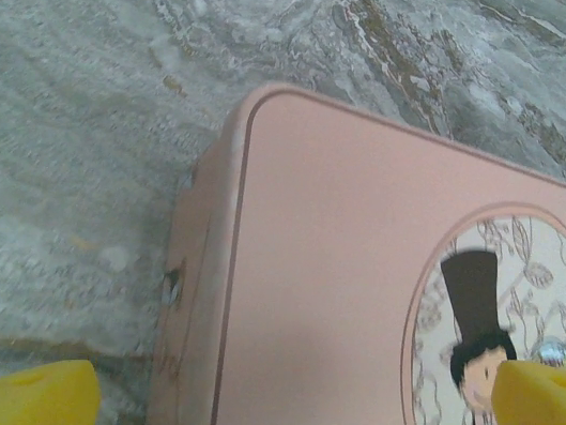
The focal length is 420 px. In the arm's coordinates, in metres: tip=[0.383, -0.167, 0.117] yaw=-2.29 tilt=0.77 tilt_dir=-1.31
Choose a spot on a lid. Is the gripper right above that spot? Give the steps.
Lid: pixel (326, 290)
Where the gripper would land: (263, 372)
Error right in the picture ≈ 0.018 m
Error up in the picture ≈ 0.021 m
Picture right, in the arm's axes = (cos(yaw), sin(yaw)) = (cos(-2.29), sin(-2.29)) = (-0.659, -0.752)
Picture up, in the arm's axes = (-sin(yaw), cos(yaw)) = (0.752, -0.659)
Move = error right · picture right + error up · picture up = 0.018 · (-0.659, -0.752) + 0.021 · (0.752, -0.659) = (0.004, -0.027) m
Goal = tip + move = (0.383, -0.167) + (0.004, -0.027) = (0.387, -0.194) m
Distance to move = √(0.004² + (-0.027)²) = 0.027 m
Lined up (within 0.02 m)? 0.027 ≥ 0.02, so no
